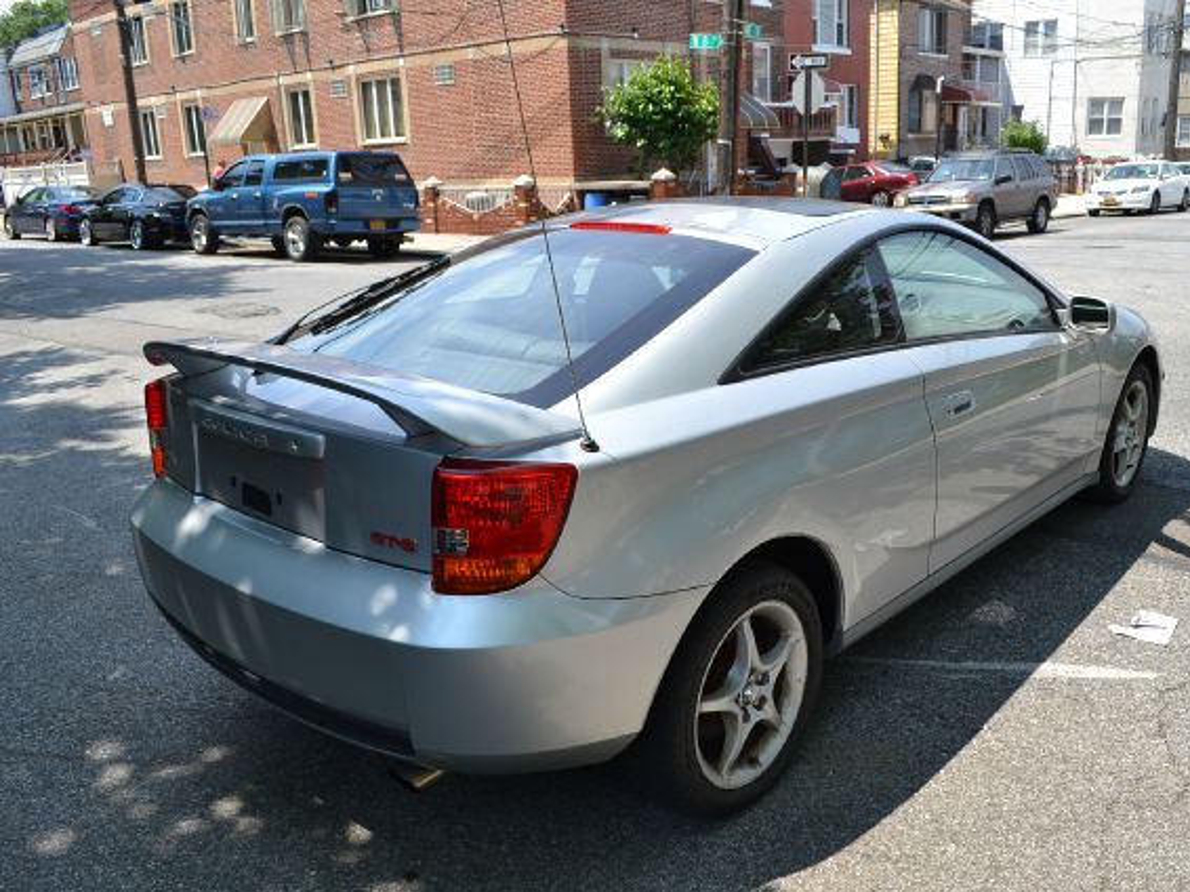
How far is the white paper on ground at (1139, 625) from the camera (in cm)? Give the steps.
Opposite edges: (1110, 624), (1170, 641)
Physical size ~ 23.7 cm
Size in the image = sqrt((1170 - 1110)**2 + (641 - 624)**2) = 62 px
Focal length ~ 1130 px
Distance = focal length * physical size / size in the image = 1130 * 23.7 / 62 = 432.0 cm
